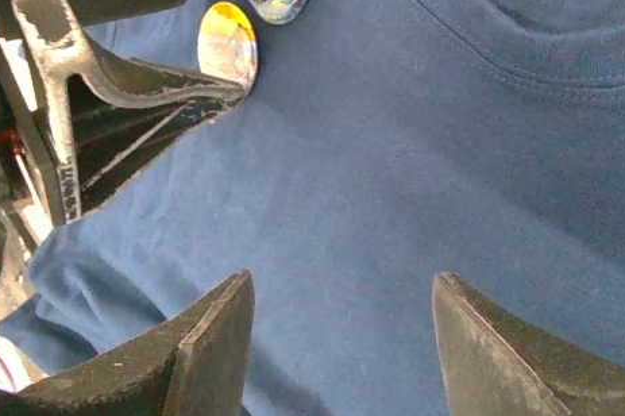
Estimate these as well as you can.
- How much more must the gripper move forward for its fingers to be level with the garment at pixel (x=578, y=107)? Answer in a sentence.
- For the fingertips to be even with the garment, the arm must advance 4.0 centimetres.
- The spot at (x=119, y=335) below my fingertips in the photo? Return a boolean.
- True.
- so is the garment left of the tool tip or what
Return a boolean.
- false
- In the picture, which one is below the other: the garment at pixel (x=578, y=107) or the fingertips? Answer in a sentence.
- In the picture, the fingertips are below the garment at pixel (x=578, y=107).
